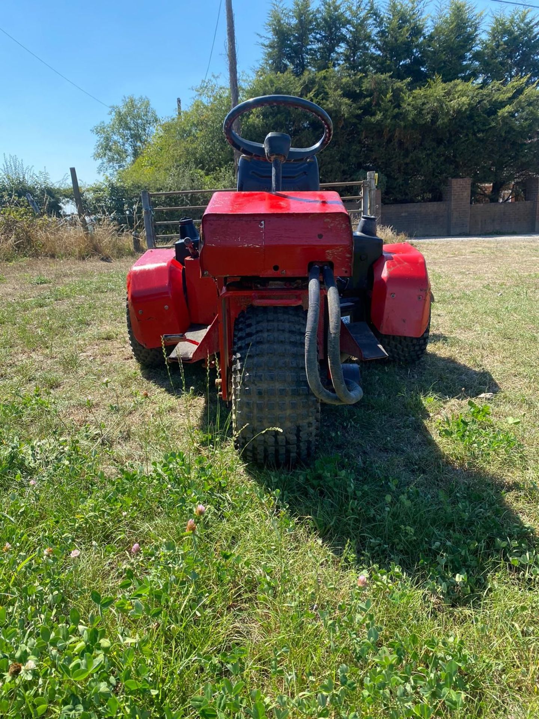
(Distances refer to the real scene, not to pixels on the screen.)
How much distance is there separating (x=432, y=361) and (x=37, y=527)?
2896mm

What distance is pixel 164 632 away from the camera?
1.35m

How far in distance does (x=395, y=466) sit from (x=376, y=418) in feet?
1.64

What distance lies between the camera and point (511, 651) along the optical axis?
135cm

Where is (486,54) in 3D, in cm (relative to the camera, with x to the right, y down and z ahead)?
(962, -1352, 2164)

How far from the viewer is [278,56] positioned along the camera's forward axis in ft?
70.4

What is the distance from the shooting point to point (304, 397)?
6.41 ft

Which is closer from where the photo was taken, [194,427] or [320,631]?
[320,631]

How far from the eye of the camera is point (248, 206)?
2053mm

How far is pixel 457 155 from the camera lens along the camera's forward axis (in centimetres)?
2055

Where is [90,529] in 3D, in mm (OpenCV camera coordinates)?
(-669, 634, 1817)

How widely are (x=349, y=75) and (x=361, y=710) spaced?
74.7ft

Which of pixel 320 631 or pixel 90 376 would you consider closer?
pixel 320 631

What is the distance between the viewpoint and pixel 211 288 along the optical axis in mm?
3180

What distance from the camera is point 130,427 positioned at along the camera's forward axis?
2.75 m

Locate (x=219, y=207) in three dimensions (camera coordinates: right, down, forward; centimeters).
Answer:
(-21, -64, 205)

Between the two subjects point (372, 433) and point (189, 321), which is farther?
point (189, 321)

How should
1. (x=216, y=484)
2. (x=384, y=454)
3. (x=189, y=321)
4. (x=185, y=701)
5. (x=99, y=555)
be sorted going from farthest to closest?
(x=189, y=321)
(x=384, y=454)
(x=216, y=484)
(x=99, y=555)
(x=185, y=701)

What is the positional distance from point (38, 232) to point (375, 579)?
11.6 metres

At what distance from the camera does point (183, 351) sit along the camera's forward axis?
2.93m

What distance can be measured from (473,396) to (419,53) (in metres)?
23.3

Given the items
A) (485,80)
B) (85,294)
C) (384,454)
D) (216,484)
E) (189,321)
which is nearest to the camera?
(216,484)

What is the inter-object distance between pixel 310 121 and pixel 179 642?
2060cm
